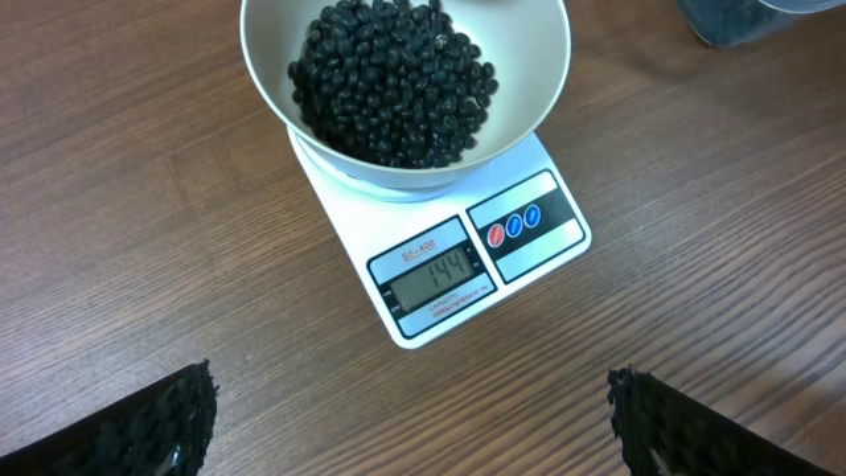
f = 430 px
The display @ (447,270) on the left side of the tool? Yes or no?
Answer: No.
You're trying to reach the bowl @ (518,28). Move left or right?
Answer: right
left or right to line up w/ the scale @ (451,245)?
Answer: right
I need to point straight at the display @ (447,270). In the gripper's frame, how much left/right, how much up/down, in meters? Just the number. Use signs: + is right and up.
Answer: [0.015, -0.066]
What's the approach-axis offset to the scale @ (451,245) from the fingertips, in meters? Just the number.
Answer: 0.175
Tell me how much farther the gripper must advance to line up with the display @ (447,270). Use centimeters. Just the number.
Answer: 16.6
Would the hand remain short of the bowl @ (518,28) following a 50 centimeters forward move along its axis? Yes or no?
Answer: No.
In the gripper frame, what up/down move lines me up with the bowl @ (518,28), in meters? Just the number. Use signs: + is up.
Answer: 0.073
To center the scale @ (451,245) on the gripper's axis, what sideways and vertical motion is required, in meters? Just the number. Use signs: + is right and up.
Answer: [0.018, -0.053]
